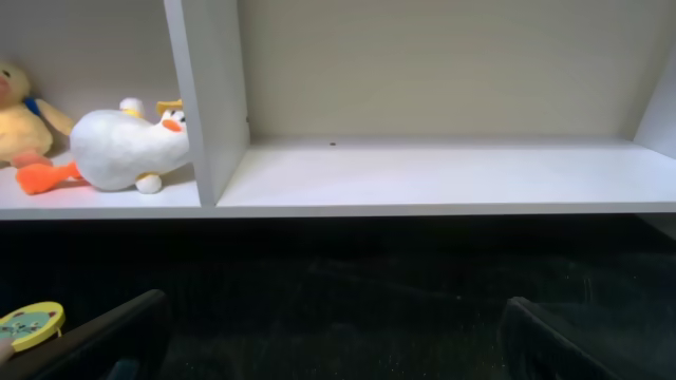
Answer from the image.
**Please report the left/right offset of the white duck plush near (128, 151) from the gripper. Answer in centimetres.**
Maybe 19.2 centimetres to the left.

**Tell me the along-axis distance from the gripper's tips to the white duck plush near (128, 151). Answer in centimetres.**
Approx. 21.5 centimetres.

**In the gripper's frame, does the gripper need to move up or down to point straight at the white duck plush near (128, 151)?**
Move down.

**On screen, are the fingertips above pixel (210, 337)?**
Yes.

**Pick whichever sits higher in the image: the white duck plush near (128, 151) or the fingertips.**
The white duck plush near (128, 151) is higher in the image.

